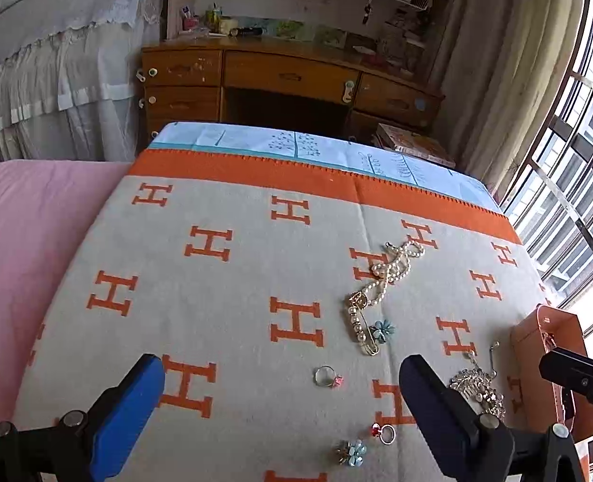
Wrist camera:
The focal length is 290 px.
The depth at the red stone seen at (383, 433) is 7.4 inches.
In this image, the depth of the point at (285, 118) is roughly 47.5 inches.
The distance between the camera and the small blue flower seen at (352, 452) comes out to 6.4 inches.
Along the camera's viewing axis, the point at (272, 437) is 6.9 inches out.
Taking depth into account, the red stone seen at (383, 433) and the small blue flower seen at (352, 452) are 1.5 inches apart.
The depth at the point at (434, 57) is 40.5 inches.
